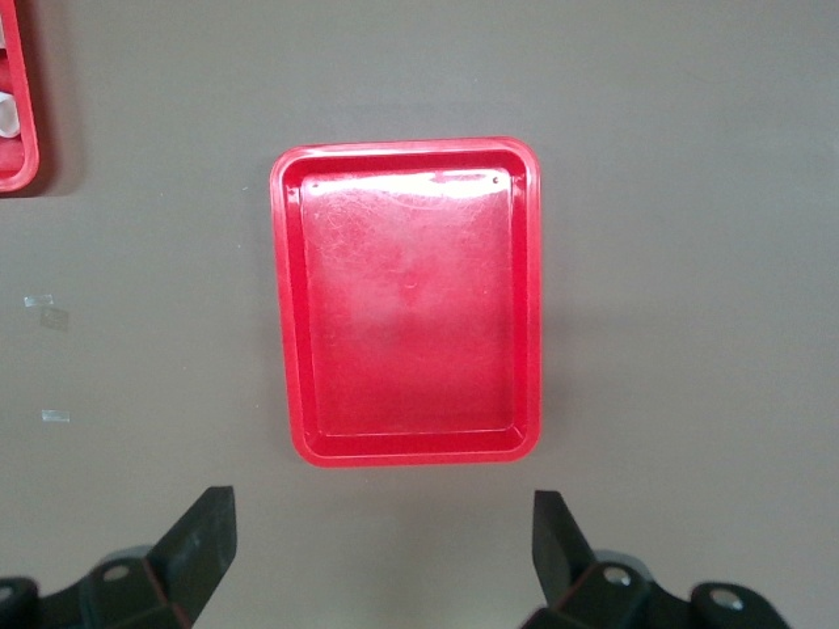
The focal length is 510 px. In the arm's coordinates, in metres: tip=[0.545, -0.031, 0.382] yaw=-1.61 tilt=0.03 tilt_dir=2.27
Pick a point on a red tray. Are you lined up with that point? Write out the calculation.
Red tray: at (409, 252)
Spot straight below the gripper: (416, 323)
Error right in the image ≈ -0.006 m
Error up in the image ≈ 0.076 m
Image right, in the arm's axes = (cos(yaw), sin(yaw)) = (cos(-1.61), sin(-1.61)) = (-0.039, -0.999)
Image up, in the arm's axes = (-sin(yaw), cos(yaw)) = (0.999, -0.039)
Move = error right · image right + error up · image up = -0.006 · (-0.039, -0.999) + 0.076 · (0.999, -0.039) = (0.076, 0.003) m
New position = tip + move = (0.545, -0.031) + (0.076, 0.003) = (0.621, -0.028) m
Distance to move = √(0.076² + 0.003²) = 0.076 m
Lined up (within 0.02 m)? 0.076 ≥ 0.02, so no
